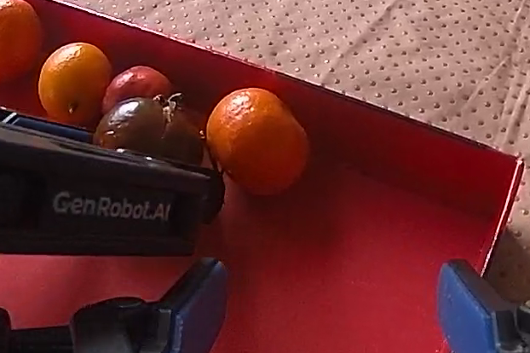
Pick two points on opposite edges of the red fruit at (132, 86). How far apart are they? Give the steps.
Physical span ≈ 2.5 cm
Opposite edges: (104, 94), (166, 77)
Apparent span = √((166 − 104)² + (94 − 77)²) = 64 px
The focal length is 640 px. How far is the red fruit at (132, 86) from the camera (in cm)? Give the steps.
Distance from the camera = focal length × physical span / apparent span = 640 × 2.5 / 64 = 25.0 cm
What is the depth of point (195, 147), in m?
0.220
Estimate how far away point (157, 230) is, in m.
0.136
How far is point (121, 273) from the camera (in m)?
0.209
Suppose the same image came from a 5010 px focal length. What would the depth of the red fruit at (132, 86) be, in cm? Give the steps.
Distance from the camera = focal length × physical span / apparent span = 5010 × 2.5 / 64 = 195.7 cm
